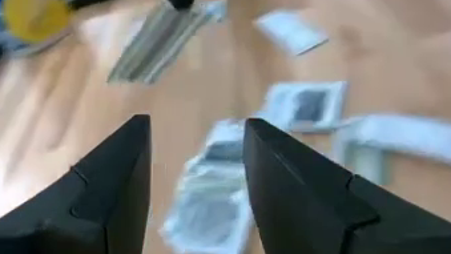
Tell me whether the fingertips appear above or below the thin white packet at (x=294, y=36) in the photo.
The fingertips appear below the thin white packet at (x=294, y=36) in the photo.
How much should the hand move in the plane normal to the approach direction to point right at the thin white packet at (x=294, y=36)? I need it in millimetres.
Move 115 millimetres to the right and 62 millimetres down.
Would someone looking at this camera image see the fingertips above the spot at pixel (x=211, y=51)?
No.
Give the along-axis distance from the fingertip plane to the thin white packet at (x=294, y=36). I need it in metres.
0.31 metres from the fingertips.
